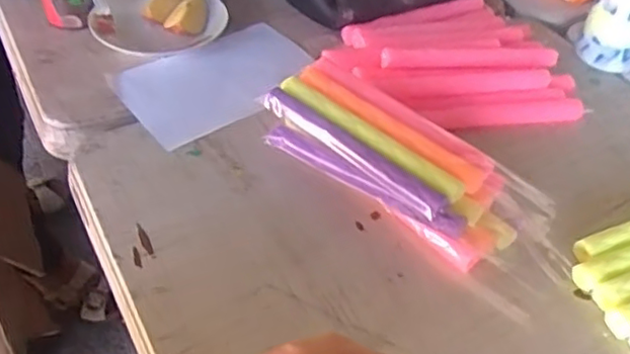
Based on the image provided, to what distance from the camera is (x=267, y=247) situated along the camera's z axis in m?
0.53

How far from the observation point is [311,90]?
600mm

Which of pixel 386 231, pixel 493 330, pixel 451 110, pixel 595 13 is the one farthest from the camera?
pixel 595 13

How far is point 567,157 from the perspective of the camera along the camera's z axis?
0.64 metres

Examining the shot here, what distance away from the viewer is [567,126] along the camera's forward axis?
659mm

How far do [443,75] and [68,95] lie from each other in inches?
14.99

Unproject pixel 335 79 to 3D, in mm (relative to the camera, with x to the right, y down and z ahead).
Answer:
(19, -91, 603)

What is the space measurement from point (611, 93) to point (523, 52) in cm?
10.9

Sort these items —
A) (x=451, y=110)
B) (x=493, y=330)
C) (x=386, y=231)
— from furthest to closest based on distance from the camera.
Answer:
(x=451, y=110), (x=386, y=231), (x=493, y=330)

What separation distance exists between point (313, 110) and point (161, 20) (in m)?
0.26

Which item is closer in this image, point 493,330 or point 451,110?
point 493,330

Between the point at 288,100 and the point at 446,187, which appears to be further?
the point at 288,100

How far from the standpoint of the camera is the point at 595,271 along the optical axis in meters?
0.51

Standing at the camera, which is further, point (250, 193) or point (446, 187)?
point (250, 193)

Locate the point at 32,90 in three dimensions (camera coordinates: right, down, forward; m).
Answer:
(-0.283, -0.087, 0.650)

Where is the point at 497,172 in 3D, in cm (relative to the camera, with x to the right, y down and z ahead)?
(15.4, -0.4, 54.7)

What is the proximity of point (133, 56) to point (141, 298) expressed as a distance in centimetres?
29.3

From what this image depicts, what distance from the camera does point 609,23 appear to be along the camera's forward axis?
71.5cm

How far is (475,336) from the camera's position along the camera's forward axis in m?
0.48

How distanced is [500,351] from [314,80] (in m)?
0.29

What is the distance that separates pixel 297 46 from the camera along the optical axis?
75.3 cm

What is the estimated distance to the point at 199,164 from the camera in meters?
0.59

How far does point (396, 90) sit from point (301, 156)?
0.460 ft
